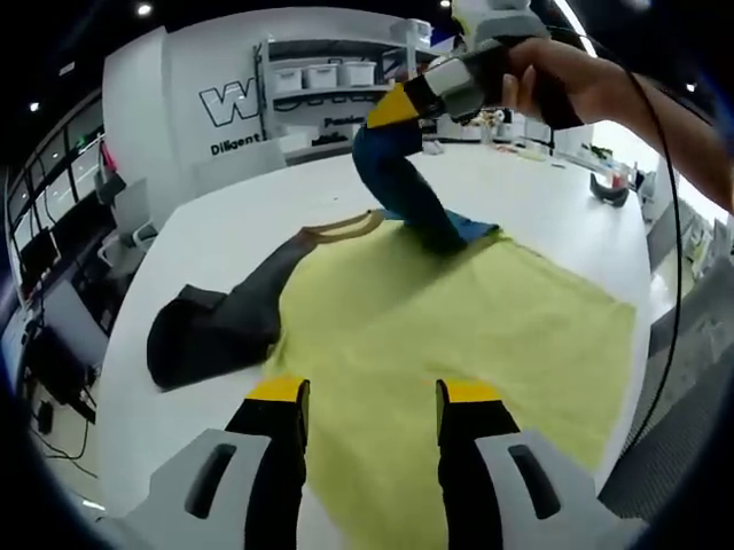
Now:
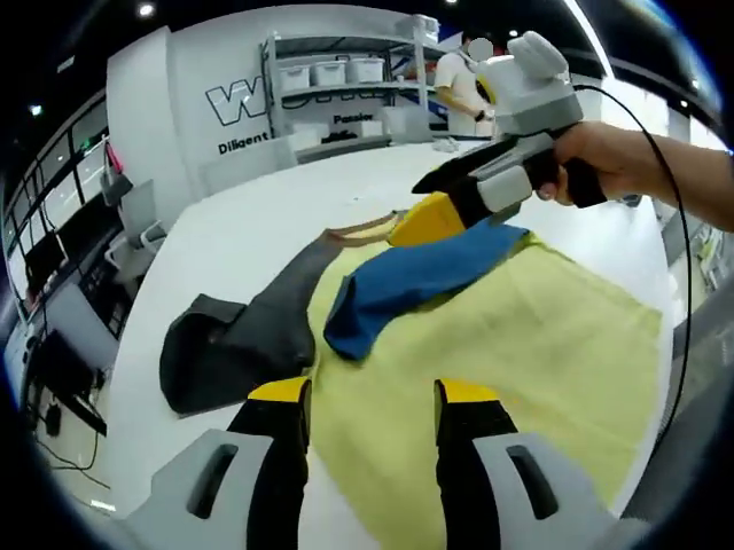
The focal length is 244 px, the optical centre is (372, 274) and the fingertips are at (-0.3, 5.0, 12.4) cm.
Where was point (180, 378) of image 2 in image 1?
[165, 358]
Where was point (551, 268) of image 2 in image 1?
[520, 263]
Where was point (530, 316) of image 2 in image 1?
[500, 310]
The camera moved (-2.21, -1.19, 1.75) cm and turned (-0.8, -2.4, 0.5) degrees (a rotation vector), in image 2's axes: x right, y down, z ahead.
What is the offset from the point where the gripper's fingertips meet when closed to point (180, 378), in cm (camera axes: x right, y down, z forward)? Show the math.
Match in image 1: (165, 358)
Lens distortion: too large to triangulate
Estimated depth ≈ 14.8 cm
Right of the camera ≈ -16.7 cm
Down from the camera ≈ 9.1 cm
Offset = (right, down, depth) - fingertips = (-16.7, 9.1, 14.8) - (-0.3, 5.0, 12.4) = (-16.4, 4.1, 2.4) cm
Between the fingers? no
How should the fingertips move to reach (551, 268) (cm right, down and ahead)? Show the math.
Match in image 1: (520, 263)
Lens distortion: too large to triangulate
Estimated depth ≈ 23.8 cm
Right of the camera ≈ 21.8 cm
Down from the camera ≈ -0.7 cm
Offset = (right, down, depth) - fingertips = (21.8, -0.7, 23.8) - (-0.3, 5.0, 12.4) = (22.1, -5.7, 11.4) cm
Between the fingers? no
